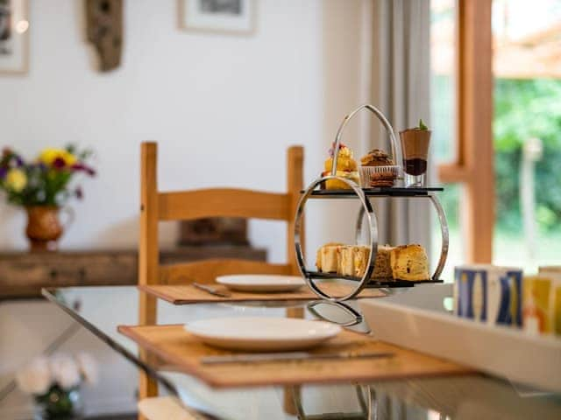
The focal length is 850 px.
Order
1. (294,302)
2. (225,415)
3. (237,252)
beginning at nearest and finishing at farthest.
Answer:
(225,415) < (294,302) < (237,252)

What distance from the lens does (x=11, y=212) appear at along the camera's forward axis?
3.62 meters

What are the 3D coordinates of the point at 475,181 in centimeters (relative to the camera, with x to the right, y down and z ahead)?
(104, -15, 455)

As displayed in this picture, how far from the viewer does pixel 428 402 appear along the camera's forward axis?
0.81m

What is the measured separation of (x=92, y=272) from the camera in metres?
3.40

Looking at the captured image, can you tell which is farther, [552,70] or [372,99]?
[552,70]

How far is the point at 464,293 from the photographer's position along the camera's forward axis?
970 mm

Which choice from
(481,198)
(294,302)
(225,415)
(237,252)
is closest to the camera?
(225,415)

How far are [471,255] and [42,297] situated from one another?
7.46ft

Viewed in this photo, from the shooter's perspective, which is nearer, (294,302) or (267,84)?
(294,302)

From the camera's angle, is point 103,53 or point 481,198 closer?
point 103,53

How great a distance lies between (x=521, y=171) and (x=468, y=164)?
781 mm

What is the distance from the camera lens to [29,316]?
363 centimetres

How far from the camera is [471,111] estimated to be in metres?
4.52

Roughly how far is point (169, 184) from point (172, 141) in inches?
7.8

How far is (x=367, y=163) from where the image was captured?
4.49ft

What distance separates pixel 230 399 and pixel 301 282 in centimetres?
95

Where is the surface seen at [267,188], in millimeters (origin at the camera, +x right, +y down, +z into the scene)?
(-60, -101, 4020)

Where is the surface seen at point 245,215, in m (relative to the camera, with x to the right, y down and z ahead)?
(-0.09, 0.01, 2.16)

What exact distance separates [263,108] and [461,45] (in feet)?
4.04

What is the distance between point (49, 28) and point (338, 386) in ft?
10.5

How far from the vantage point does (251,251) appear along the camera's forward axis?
3.63 m

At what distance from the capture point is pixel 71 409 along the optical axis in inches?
139
